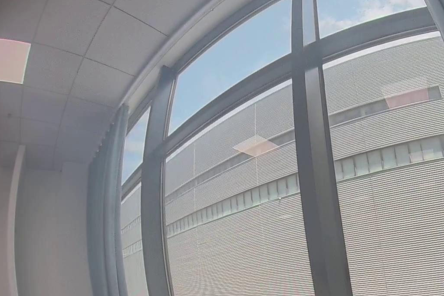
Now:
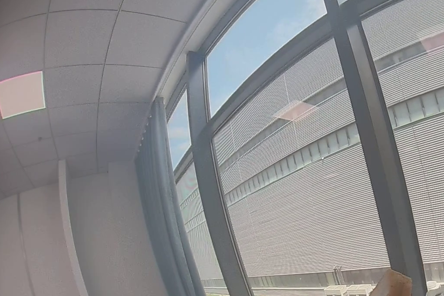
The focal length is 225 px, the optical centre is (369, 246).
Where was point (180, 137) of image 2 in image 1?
[134, 153]
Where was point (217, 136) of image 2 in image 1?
[168, 159]
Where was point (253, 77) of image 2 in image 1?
[212, 104]
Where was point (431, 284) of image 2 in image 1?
out of view
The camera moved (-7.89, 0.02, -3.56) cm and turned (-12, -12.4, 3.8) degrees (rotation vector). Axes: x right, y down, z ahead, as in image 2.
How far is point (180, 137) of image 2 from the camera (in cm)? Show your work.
Match in image 1: (134, 153)
Lens distortion: too large to triangulate
Estimated depth ~ 172.4 cm
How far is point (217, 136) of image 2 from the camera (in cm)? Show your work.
Match in image 1: (168, 159)
Lens distortion: too large to triangulate
Estimated depth ~ 146.3 cm
